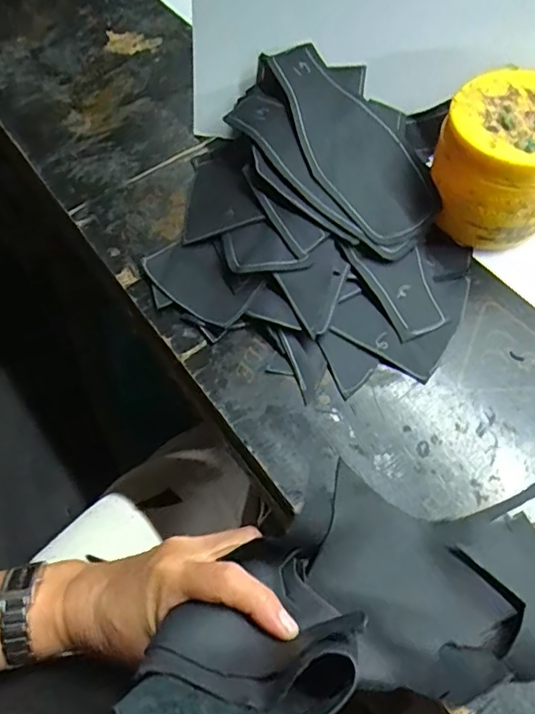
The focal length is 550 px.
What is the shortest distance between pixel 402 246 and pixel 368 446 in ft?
0.49

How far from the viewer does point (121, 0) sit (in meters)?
0.57

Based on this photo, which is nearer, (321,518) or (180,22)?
(321,518)

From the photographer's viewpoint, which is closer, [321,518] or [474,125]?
[321,518]

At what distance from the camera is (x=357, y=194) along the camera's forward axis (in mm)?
412

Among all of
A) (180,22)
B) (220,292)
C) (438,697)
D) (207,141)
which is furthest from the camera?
(180,22)

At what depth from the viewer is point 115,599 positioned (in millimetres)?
332

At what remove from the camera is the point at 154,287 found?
1.395 feet

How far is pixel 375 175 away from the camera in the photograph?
0.42 m

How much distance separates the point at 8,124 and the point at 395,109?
0.36 m

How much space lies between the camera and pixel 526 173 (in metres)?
0.34

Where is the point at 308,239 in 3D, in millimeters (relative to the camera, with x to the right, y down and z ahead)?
(29, -84, 393)

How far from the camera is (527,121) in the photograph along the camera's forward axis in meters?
0.36

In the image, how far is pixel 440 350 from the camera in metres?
0.38

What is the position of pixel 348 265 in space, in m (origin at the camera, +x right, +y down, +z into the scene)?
(0.059, -0.067, 0.399)

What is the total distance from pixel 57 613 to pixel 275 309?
24.2cm

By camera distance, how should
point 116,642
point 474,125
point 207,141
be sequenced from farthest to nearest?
point 207,141 > point 474,125 > point 116,642

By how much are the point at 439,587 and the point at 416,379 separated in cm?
13.2

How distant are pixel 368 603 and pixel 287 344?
17.4 centimetres

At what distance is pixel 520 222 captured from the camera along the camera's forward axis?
38.4cm

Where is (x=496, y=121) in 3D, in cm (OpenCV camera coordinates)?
(14.8, -15.2, 35.6)

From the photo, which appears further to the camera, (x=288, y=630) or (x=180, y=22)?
(x=180, y=22)

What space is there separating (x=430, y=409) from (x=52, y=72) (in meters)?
0.51
